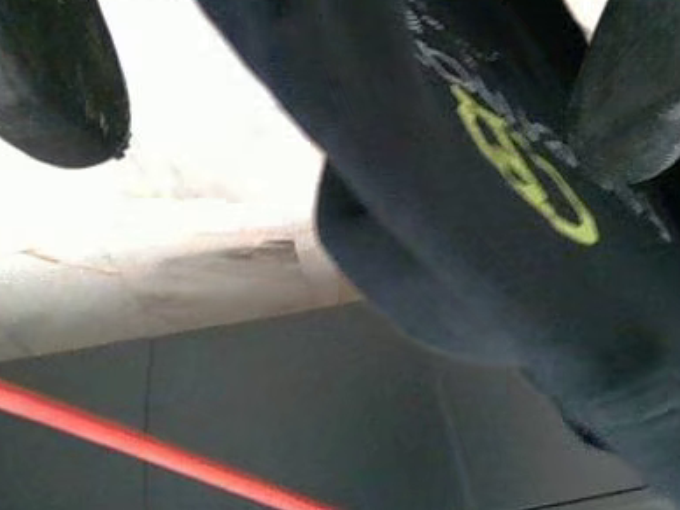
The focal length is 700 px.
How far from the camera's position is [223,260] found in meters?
1.18

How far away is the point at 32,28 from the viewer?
7.0 cm

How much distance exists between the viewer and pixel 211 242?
1.15m

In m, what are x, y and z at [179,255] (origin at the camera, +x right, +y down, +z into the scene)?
(-0.264, -0.002, 1.154)

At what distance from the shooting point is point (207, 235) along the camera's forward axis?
3.711 feet

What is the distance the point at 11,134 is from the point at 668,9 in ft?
0.25

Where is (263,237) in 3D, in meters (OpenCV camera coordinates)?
(-0.126, -0.031, 1.162)

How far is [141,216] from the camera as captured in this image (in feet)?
3.51

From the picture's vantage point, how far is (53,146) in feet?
0.28

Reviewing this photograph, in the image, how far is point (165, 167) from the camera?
1006mm

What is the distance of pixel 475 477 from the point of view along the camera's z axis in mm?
860

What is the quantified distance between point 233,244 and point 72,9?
1086 millimetres

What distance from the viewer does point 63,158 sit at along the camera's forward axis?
0.09 metres

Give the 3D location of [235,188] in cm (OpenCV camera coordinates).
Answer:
(-15.9, -10.4, 106.7)
